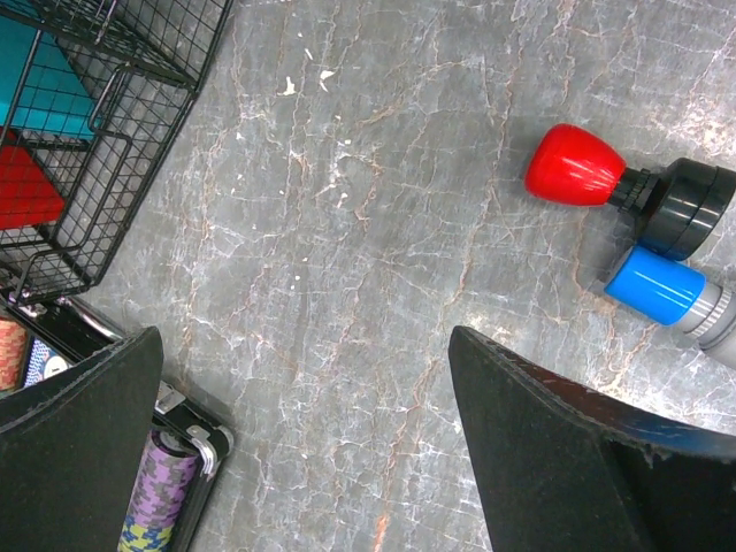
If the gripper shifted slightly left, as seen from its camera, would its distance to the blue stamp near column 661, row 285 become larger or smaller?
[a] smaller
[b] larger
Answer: [b] larger
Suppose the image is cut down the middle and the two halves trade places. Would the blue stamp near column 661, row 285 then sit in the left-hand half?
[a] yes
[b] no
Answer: [a] yes
